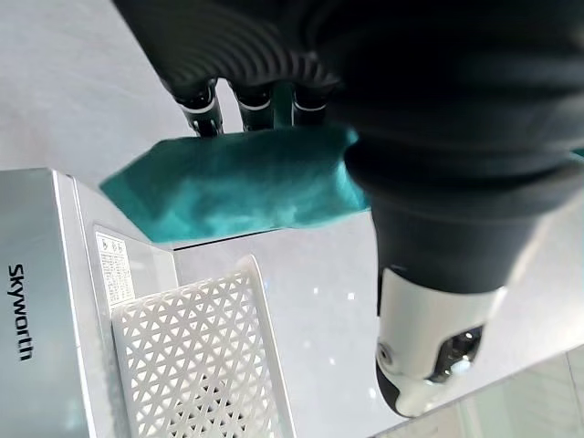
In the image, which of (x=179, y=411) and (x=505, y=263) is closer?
(x=505, y=263)

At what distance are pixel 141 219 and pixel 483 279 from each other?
0.126 metres

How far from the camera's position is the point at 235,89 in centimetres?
10.6

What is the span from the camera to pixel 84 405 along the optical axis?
0.213 m

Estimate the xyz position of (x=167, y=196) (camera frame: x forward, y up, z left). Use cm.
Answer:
(11.6, 1.6, 5.4)

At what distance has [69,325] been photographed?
21.5 cm

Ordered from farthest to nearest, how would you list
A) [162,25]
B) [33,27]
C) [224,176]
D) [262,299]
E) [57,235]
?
[33,27], [262,299], [57,235], [224,176], [162,25]

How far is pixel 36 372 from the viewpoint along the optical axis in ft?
0.665

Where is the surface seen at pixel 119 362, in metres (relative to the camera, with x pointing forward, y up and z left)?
(0.262, -0.118, 0.166)

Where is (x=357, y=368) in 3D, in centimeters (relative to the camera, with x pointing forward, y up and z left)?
(84.7, -39.8, -17.5)

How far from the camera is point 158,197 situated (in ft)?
0.381

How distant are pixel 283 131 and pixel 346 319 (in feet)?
2.617

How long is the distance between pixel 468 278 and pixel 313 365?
81.9cm

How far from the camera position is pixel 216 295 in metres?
0.292

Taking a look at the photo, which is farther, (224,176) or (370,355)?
(370,355)

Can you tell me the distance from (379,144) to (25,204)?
0.909 feet

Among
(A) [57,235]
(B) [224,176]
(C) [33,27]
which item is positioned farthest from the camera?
(C) [33,27]

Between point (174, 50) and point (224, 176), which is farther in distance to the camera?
point (224, 176)

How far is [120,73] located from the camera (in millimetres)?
708

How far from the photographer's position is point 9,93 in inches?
24.68

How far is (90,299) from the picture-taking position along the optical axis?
0.813 ft

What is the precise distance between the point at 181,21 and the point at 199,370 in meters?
0.291

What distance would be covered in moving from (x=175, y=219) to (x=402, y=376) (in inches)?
4.24
